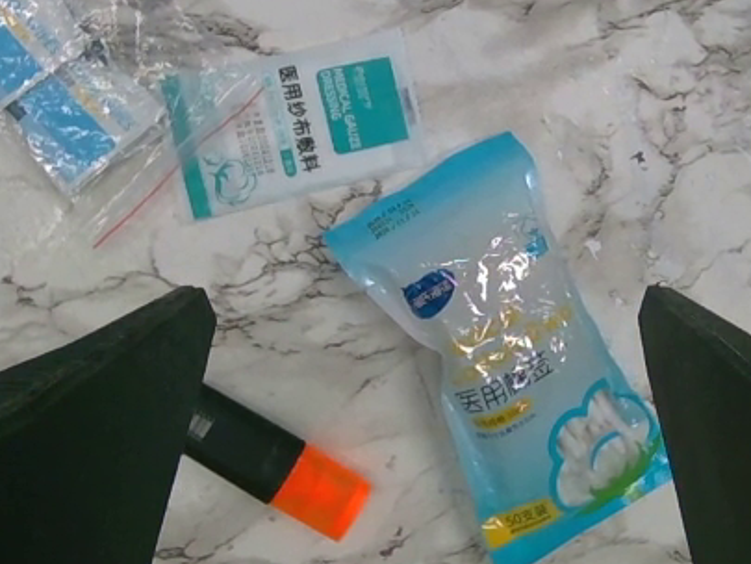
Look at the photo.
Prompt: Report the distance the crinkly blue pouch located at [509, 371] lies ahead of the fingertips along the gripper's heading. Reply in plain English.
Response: Looks like 5.5 centimetres.

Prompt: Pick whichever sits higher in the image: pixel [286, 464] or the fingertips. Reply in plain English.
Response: In the image, the fingertips appear higher than pixel [286, 464].

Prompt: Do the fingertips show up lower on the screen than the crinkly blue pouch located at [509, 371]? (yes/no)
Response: No.

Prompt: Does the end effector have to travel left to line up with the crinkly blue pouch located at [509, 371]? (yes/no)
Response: No.

